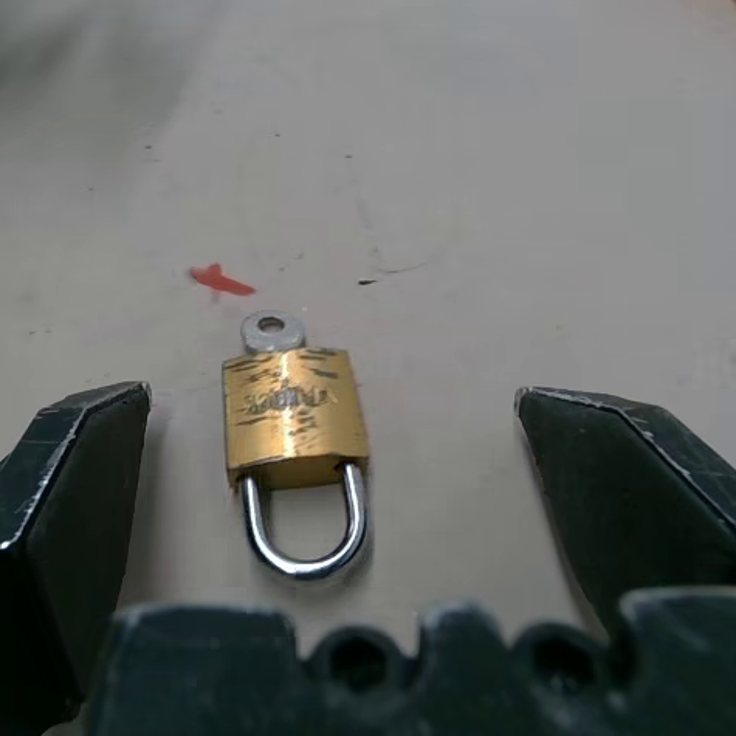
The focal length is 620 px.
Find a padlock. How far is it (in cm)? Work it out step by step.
Position in the image: (293, 425)
Endpoints: (225, 447), (366, 443)
Size in the image = √((366 - 225)² + (447 - 443)²) = 141 px
Real size ≈ 2.4 cm
Depth = focal length × real size / size in the image = 620 × 2.4 / 141 = 10.6 cm
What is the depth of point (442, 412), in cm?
11.6
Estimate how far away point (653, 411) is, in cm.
7.5
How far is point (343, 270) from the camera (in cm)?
14.0
